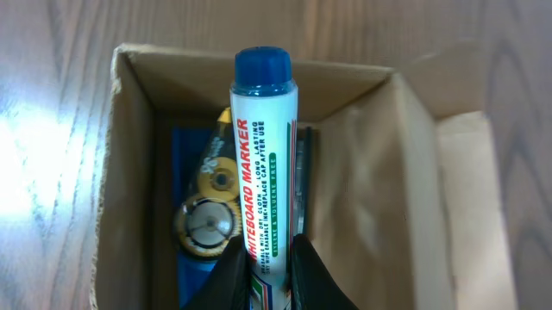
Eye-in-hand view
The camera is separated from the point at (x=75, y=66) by 20 centimeters.
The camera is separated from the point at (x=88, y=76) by 20 centimeters.
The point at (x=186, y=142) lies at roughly 20 centimeters from the camera.
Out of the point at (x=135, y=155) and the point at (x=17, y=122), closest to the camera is the point at (x=135, y=155).
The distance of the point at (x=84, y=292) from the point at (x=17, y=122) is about 12 centimeters.
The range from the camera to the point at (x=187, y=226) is 17 centimeters.
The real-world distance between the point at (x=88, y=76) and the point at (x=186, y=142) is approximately 9 centimeters.
